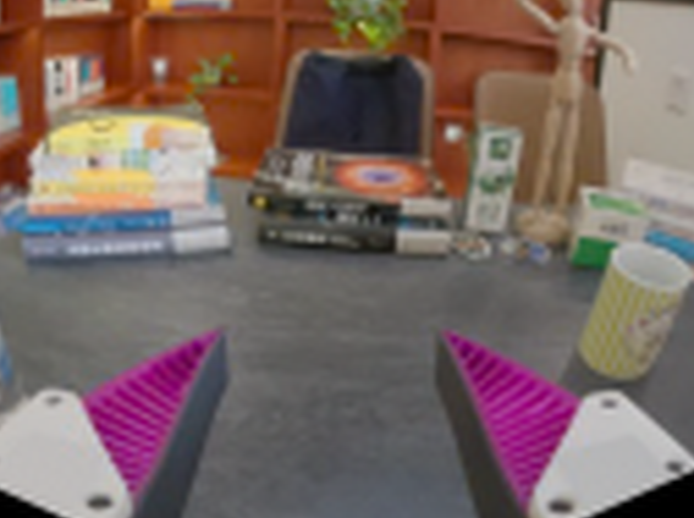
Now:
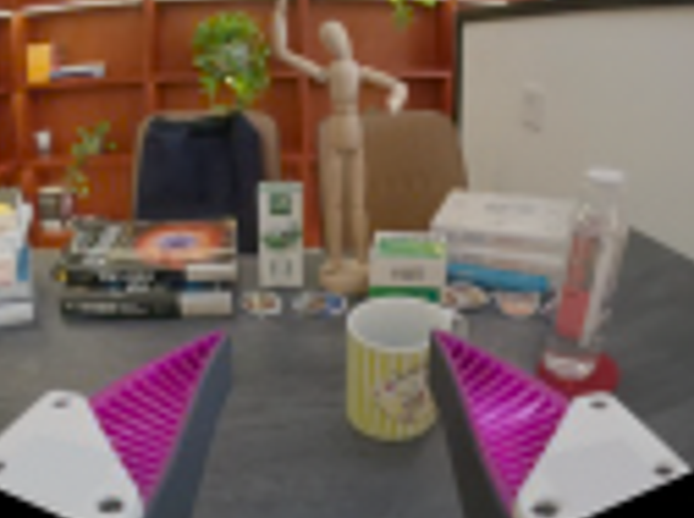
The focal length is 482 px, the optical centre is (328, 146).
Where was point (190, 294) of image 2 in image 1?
[404, 230]
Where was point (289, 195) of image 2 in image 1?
[509, 140]
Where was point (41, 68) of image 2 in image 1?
out of view
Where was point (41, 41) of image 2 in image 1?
out of view
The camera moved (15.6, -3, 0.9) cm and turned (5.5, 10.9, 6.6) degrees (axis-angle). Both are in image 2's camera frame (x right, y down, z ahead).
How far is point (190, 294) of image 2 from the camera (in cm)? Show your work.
In image 1: (404, 230)
Lens distortion: too large to triangulate
Estimated depth ≈ 50.9 cm
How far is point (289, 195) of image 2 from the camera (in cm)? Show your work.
In image 1: (509, 140)
Lens distortion: too large to triangulate
Estimated depth ≈ 57.1 cm
